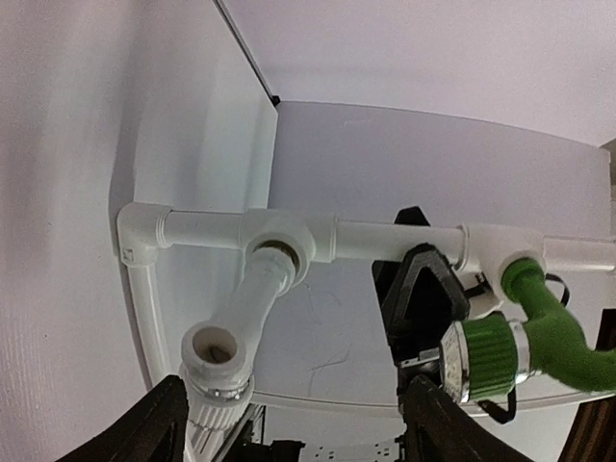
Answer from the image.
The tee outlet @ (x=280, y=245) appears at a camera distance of 184 millimeters.
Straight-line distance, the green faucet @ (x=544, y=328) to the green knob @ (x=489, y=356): 32 millimeters.
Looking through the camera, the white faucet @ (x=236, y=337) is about 118 millimeters away.
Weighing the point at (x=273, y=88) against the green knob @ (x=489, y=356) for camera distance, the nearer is the green knob @ (x=489, y=356).
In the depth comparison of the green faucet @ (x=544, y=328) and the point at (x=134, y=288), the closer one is the green faucet @ (x=544, y=328).
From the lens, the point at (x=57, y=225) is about 176 millimeters away.
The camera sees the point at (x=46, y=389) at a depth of 157 millimeters.
